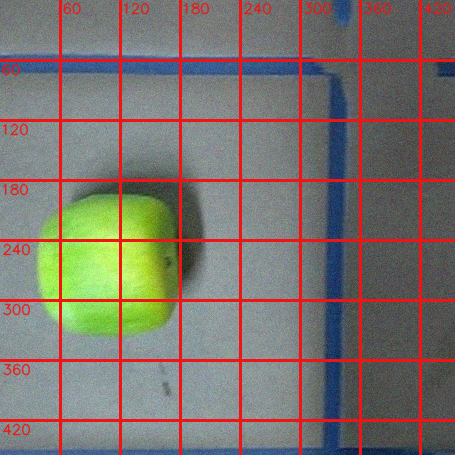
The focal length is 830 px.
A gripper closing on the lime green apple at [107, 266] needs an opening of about 7.4 cm.
